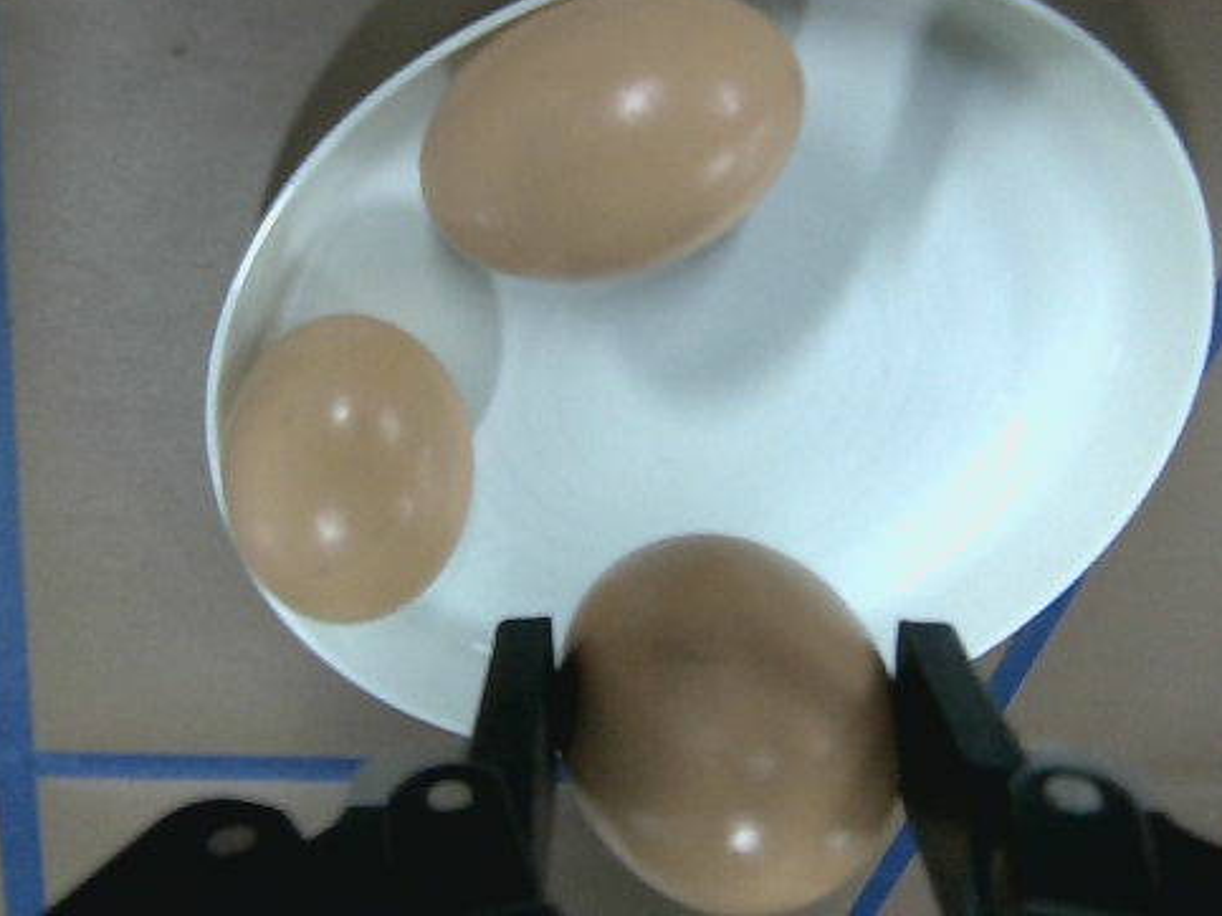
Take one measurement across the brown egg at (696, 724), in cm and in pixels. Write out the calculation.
Real size ≈ 3.8 cm
Edges: (575, 724), (891, 724)
Size in pixels = 891 − 575 = 316 px
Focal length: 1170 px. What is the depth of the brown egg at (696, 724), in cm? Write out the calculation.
Distance from the camera = focal length × real size ÷ size in pixels = 1170 × 3.8 ÷ 316 = 14.1 cm
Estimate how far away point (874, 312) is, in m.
0.22
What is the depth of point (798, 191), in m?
0.21
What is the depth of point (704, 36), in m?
0.16
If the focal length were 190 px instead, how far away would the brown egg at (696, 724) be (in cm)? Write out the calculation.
Distance from the camera = focal length × real size ÷ size in pixels = 190 × 3.8 ÷ 316 = 2.3 cm
